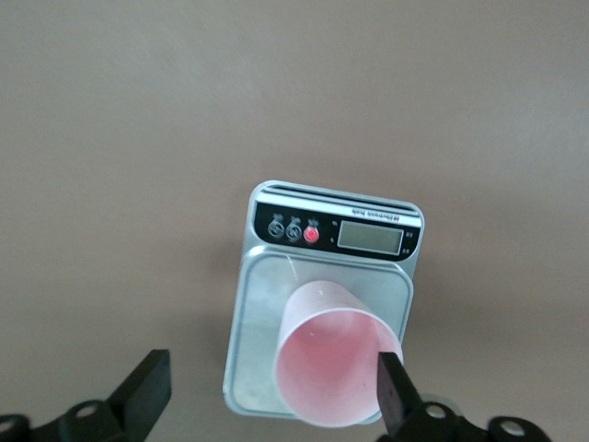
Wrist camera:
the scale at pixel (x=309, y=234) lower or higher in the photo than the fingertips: higher
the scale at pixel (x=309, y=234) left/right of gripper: right
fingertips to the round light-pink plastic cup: 14 centimetres
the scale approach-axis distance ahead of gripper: 13 centimetres
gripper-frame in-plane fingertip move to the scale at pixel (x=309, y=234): right by 2 centimetres; up by 4 centimetres
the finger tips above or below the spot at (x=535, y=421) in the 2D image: above
